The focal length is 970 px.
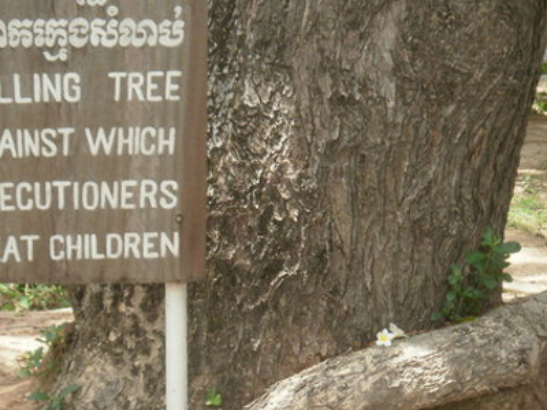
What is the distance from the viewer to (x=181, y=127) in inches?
118

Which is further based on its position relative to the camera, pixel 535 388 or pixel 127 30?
pixel 535 388

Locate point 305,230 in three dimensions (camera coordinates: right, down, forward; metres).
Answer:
(0.12, 0.09, 3.58)

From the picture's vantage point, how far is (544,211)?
928 centimetres

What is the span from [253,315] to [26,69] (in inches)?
48.8

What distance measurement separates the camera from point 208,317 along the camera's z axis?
12.1 feet

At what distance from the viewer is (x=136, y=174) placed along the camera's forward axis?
3013 millimetres

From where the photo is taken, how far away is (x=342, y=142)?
11.7ft

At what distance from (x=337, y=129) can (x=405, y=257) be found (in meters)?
0.56

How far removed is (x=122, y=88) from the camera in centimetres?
300

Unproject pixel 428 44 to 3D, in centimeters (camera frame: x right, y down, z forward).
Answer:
(58, -60, 359)

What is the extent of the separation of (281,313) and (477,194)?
91 cm

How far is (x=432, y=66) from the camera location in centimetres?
360

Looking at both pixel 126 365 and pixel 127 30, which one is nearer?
pixel 127 30

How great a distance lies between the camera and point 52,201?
3022mm

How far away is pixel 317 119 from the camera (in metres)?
3.56

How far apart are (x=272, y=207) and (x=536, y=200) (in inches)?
265

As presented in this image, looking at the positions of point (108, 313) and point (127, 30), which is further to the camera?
point (108, 313)

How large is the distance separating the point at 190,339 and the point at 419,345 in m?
0.87

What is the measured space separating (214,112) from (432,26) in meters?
0.88

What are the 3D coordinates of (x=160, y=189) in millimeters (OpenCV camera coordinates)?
(-343, -47, 3012)
